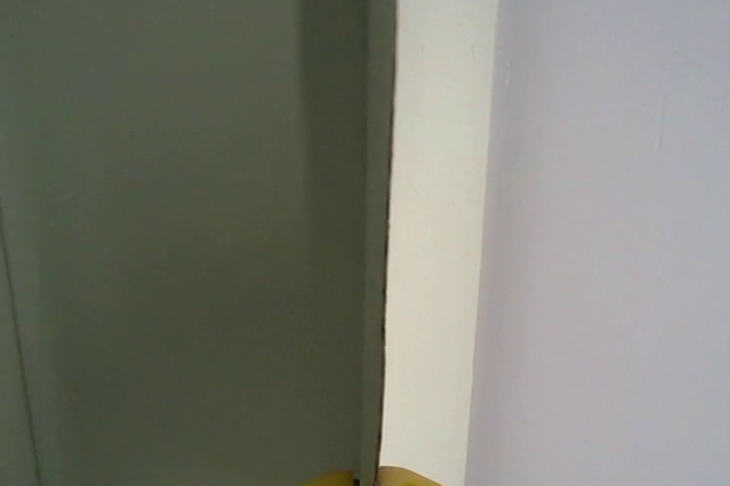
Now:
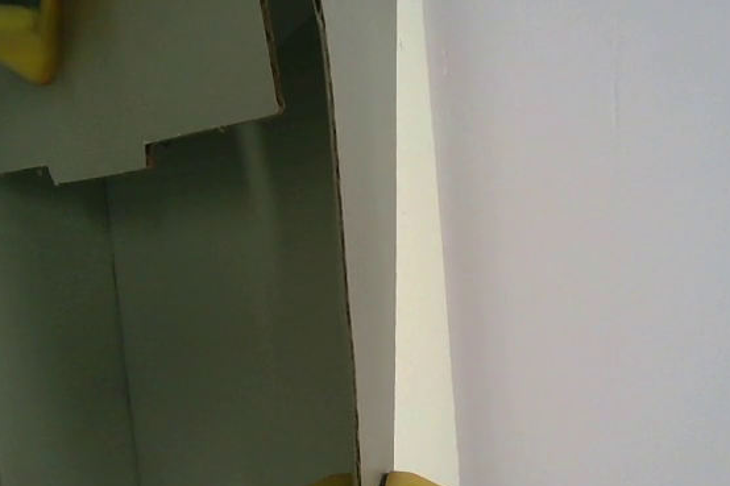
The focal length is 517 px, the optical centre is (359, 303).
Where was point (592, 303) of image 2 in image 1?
[610, 312]
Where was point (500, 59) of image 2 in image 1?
[559, 79]
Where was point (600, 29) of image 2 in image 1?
[655, 63]
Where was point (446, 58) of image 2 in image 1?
[509, 71]
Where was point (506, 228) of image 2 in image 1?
[542, 233]
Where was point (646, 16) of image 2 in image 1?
[699, 57]
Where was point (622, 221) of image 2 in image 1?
[649, 241]
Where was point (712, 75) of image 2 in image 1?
out of view
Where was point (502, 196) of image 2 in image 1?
[542, 204]
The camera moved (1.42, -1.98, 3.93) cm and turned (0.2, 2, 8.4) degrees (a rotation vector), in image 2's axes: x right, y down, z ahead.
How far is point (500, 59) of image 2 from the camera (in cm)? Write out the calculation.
Same point in image 1: (559, 79)
Lens distortion: small
Corrected for the turn = (559, 79) rotated by (-0.2, -2, -8.4) degrees = (504, 59)
Disparity in x = 504 - 500 = 4 px, too small to triangulate
Depth ≈ 36.3 cm
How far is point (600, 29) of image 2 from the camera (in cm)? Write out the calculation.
Same point in image 1: (655, 63)
Lens distortion: small
Corrected for the turn = (655, 63) rotated by (-0.2, -2, -8.4) degrees = (594, 31)
Disparity in x = 594 - 600 = -6 px, too small to triangulate
Depth ≈ 32.7 cm
